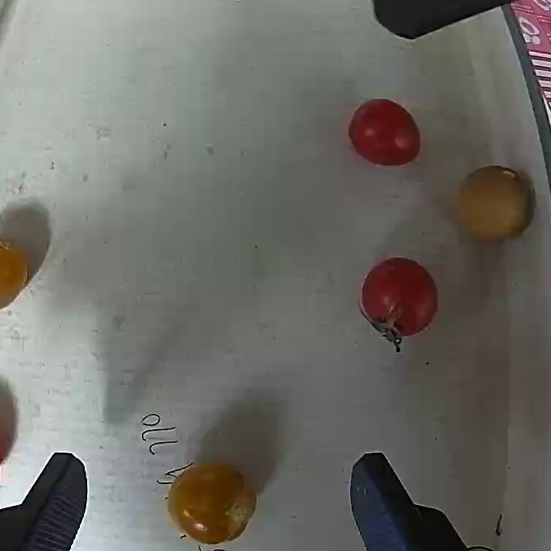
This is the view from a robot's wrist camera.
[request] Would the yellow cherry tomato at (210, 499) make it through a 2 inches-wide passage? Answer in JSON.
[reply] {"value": true}
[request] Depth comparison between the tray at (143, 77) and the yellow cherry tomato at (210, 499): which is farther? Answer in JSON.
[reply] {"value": "tray"}
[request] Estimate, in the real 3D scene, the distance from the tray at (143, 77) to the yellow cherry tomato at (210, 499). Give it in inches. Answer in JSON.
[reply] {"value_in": 5.7}
